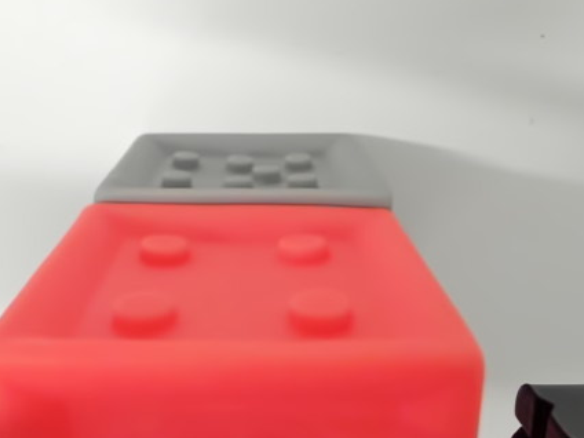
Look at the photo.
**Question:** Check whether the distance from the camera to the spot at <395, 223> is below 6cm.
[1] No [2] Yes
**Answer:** 1

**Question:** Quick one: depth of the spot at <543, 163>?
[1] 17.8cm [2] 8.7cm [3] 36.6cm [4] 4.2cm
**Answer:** 1

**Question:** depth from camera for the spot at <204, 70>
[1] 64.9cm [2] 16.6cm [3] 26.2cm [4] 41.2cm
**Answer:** 2

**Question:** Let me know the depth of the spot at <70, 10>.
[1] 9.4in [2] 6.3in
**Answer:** 2

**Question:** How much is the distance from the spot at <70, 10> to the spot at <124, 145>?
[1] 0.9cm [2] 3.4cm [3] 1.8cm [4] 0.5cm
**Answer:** 2

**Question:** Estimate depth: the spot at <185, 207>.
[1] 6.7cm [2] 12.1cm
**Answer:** 2

